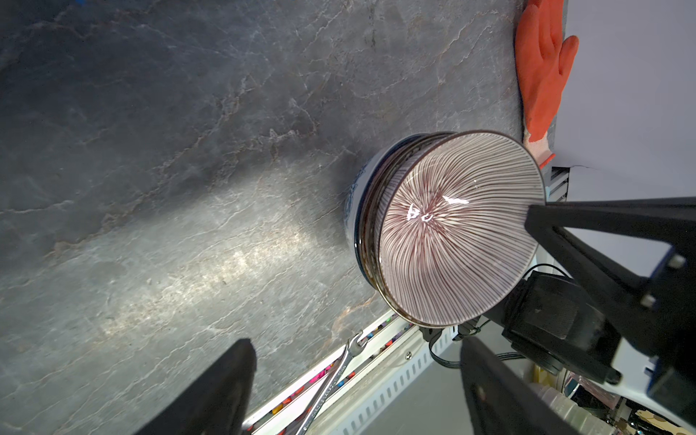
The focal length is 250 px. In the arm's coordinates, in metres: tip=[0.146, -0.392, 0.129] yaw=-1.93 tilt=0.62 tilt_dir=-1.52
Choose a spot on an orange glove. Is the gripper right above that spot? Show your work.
Orange glove: pixel (545, 56)
Spot straight below the gripper: (267, 253)
Gap right in the picture ≈ 0.335 m
Gap up in the picture ≈ 0.177 m
Picture right, in the arm's axes = (cos(yaw), sin(yaw)) = (cos(-1.93), sin(-1.93)) = (-0.352, -0.936)
Picture up, in the arm's axes = (-sin(yaw), cos(yaw)) = (0.936, -0.352)
Move = gap right × picture right + gap up × picture up = 0.335 × (-0.352, -0.936) + 0.177 × (0.936, -0.352) = (0.048, -0.376) m
New position = tip + move = (0.146, -0.392) + (0.048, -0.376) = (0.194, -0.768) m
Length of the move = √(0.048² + (-0.376)²) = 0.379 m
Lined up (within 0.02 m)? 0.379 ≥ 0.02, so no
